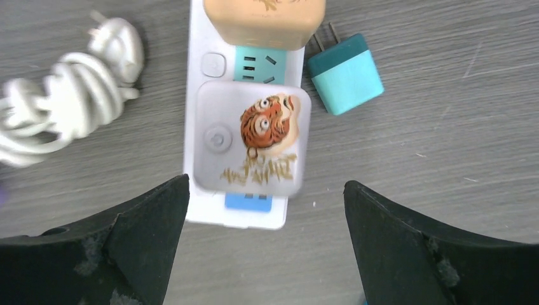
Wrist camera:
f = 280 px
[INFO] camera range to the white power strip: 18.2cm
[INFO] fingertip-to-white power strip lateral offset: 3.6cm left
